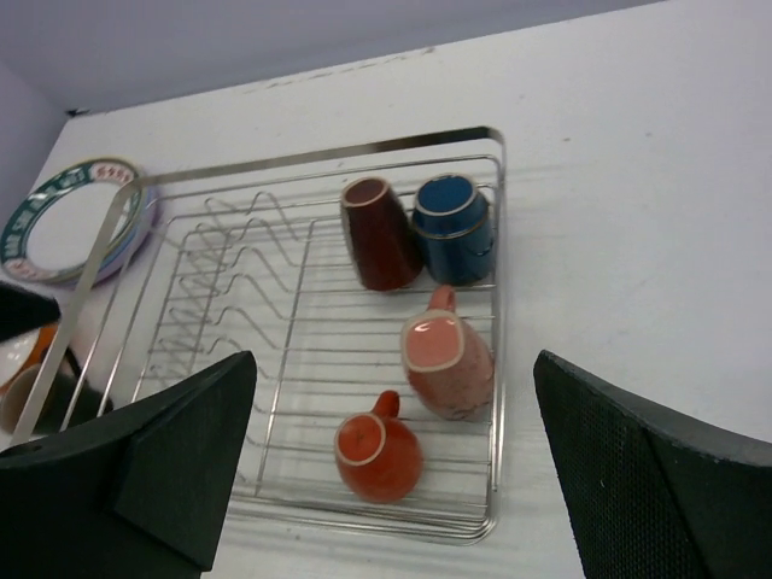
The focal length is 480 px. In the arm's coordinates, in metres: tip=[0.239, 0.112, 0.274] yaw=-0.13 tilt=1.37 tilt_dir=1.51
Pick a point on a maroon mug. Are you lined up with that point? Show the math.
Maroon mug: at (384, 252)
Spot straight below the gripper: (499, 469)
Error right in the image ≈ -0.070 m
Error up in the image ≈ 0.167 m
Image right, in the arm's axes = (cos(yaw), sin(yaw)) = (cos(-0.13), sin(-0.13)) = (0.992, -0.130)
Image up, in the arm's axes = (-sin(yaw), cos(yaw)) = (0.130, 0.992)
Move = error right × image right + error up × image up = -0.070 × (0.992, -0.130) + 0.167 × (0.130, 0.992) = (-0.048, 0.175) m
Target = tip + move = (0.239, 0.112) + (-0.048, 0.175) = (0.191, 0.287) m
Length of the move = √((-0.048)² + 0.175²) = 0.181 m
Lined up (within 0.02 m)? 0.181 ≥ 0.02, so no
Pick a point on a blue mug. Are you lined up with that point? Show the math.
Blue mug: at (451, 211)
Spot straight below the gripper: (499, 469)
Error right in the image ≈ -0.005 m
Error up in the image ≈ 0.170 m
Image right, in the arm's axes = (cos(yaw), sin(yaw)) = (cos(-0.13), sin(-0.13)) = (0.992, -0.130)
Image up, in the arm's axes = (-sin(yaw), cos(yaw)) = (0.130, 0.992)
Move = error right × image right + error up × image up = -0.005 × (0.992, -0.130) + 0.170 × (0.130, 0.992) = (0.017, 0.169) m
Target = tip + move = (0.239, 0.112) + (0.017, 0.169) = (0.256, 0.281) m
Length of the move = √(0.017² + 0.169²) = 0.170 m
Lined up (within 0.02 m)? 0.170 ≥ 0.02, so no
